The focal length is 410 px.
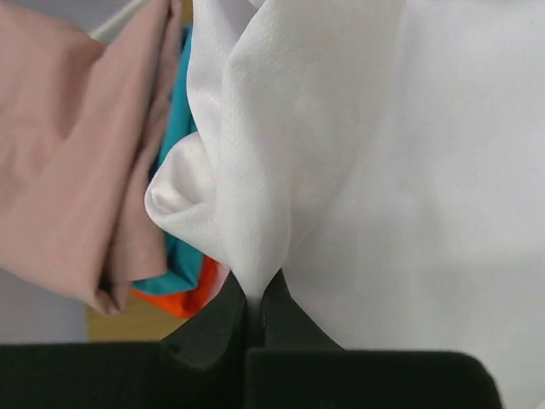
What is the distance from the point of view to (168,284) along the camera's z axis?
265 mm

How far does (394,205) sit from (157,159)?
148 mm

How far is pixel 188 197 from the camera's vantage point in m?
0.13

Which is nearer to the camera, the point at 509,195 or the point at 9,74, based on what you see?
the point at 509,195

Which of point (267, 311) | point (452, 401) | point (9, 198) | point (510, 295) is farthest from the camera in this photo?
point (9, 198)

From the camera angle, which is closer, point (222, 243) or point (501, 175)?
point (222, 243)

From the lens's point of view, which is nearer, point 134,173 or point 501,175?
point 501,175

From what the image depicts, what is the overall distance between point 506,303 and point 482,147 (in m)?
0.07

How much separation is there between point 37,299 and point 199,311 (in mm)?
425

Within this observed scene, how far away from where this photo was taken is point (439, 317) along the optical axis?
0.19 m

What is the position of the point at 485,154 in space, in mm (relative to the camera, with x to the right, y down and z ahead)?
(104, -24, 197)

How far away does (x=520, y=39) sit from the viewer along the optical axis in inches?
7.74

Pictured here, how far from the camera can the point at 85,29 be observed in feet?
1.52

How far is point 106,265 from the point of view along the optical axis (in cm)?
24.5

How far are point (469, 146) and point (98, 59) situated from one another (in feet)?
0.98

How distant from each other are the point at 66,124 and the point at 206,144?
23.9 centimetres

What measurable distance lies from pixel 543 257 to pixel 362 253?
81 millimetres

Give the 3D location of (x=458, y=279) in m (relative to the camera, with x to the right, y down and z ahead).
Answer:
(0.090, 0.036, 0.193)

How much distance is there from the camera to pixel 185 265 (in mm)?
270

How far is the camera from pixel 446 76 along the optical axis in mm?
207

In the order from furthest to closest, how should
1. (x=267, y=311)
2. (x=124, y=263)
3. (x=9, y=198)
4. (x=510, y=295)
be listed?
(x=9, y=198), (x=124, y=263), (x=510, y=295), (x=267, y=311)

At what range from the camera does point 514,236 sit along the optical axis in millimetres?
186

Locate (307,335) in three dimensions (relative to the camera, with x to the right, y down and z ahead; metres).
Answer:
(0.007, 0.026, 0.080)
